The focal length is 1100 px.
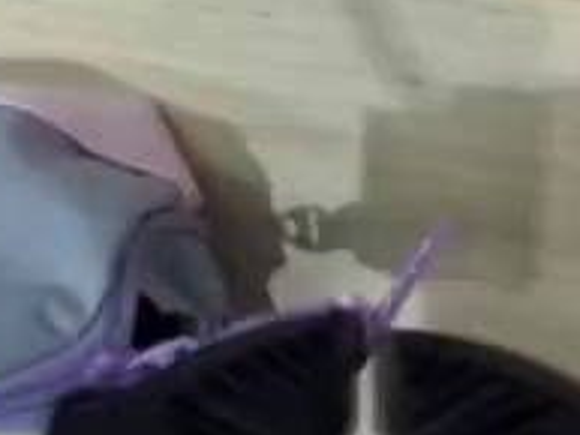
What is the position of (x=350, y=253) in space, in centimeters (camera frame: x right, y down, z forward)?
(1.4, 0.8, 25.4)

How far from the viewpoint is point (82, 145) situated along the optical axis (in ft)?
0.812

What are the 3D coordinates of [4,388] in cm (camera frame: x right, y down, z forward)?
(-5.6, 3.4, 22.1)

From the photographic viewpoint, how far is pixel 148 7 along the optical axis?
0.798 feet

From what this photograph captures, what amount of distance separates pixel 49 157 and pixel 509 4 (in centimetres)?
10.1

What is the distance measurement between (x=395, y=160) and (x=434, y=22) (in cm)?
3.2

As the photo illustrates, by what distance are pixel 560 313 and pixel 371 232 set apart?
46 mm

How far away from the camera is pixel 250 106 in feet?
0.806

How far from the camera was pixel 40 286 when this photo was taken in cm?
22.7

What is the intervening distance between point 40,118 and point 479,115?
98 mm

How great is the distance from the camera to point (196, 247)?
242 mm

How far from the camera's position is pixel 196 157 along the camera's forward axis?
25.6 centimetres

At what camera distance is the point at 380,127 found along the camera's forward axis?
0.780ft

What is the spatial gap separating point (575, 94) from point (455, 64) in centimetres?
2.5

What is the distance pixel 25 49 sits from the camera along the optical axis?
0.847 feet

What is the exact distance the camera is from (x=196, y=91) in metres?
0.248

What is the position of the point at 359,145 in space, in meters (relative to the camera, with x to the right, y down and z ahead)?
(0.015, -0.016, 0.241)
